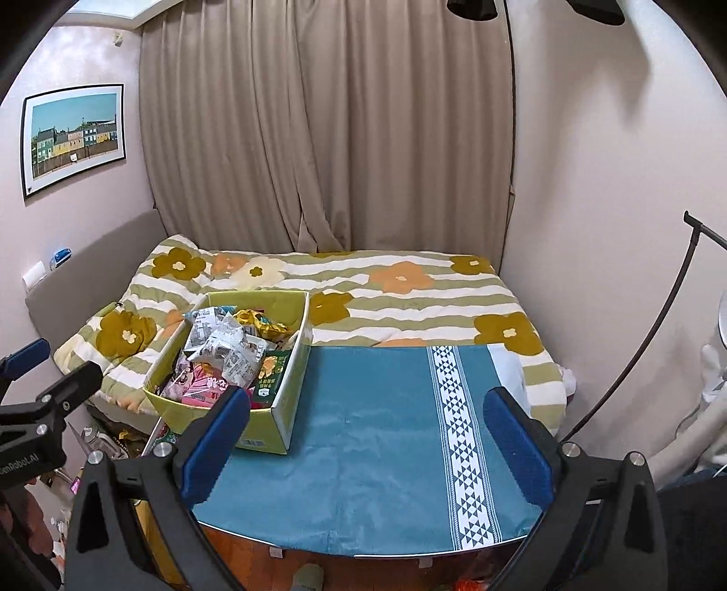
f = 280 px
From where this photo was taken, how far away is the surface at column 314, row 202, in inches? approximately 54.2 in
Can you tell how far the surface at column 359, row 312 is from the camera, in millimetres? approximately 1016 mm
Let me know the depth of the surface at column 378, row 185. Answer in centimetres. approximately 134.4 cm
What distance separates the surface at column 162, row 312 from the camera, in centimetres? approximately 96.1 cm
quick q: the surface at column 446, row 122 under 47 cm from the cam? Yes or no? no
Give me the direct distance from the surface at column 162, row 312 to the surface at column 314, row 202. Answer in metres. approximately 0.924 m
